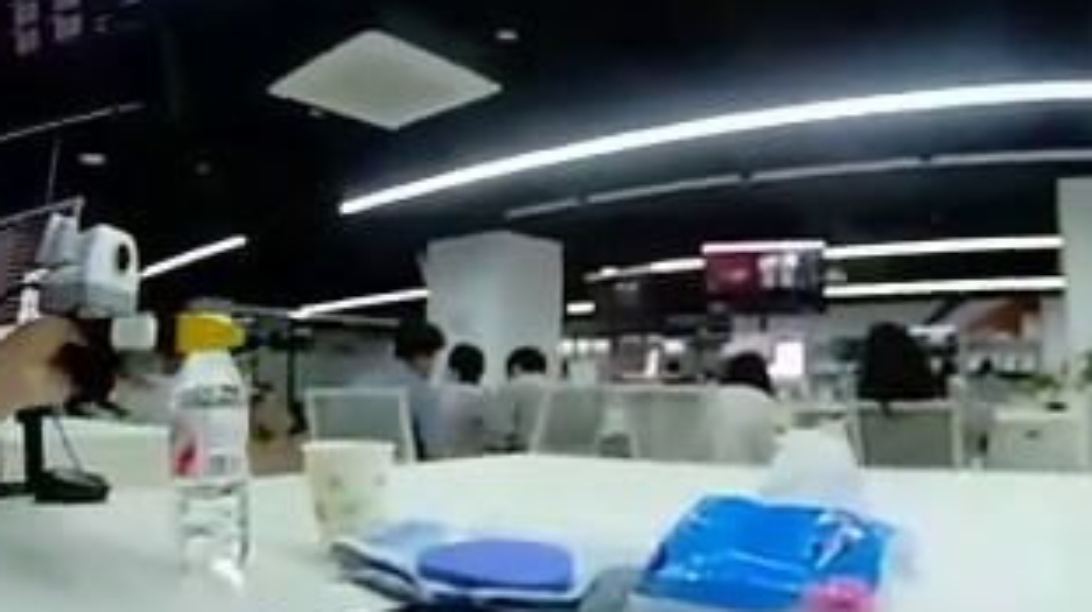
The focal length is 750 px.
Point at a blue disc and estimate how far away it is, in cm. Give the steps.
Pixel: (484, 564)
Edges: (418, 566), (572, 566)
Span in pixels = 572 - 418 = 154 px
Real span ~ 9.9 cm
Depth = focal length * real span / span in pixels = 750 * 9.9 / 154 = 48.2 cm
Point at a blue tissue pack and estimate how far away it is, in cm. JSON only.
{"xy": [757, 582], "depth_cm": 35.8}
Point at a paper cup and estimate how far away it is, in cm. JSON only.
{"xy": [344, 470], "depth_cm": 55.1}
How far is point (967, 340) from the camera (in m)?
4.881
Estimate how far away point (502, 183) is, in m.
4.915
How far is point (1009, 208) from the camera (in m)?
4.794
